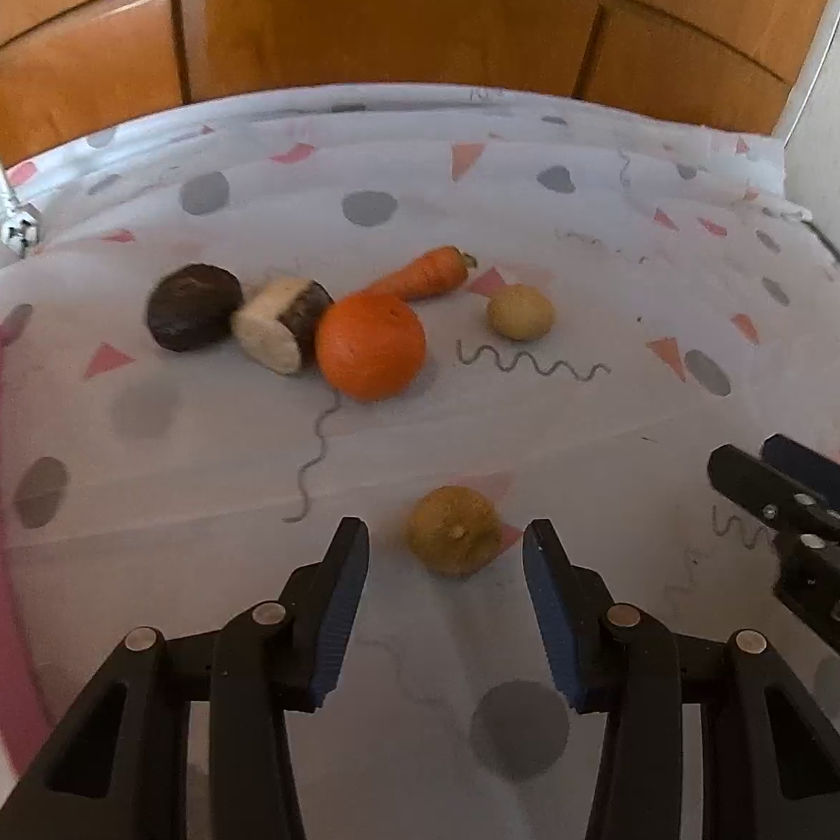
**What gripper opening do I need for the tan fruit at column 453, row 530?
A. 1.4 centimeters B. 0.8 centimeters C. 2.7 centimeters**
C. 2.7 centimeters

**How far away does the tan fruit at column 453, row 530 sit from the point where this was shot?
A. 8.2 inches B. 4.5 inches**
B. 4.5 inches

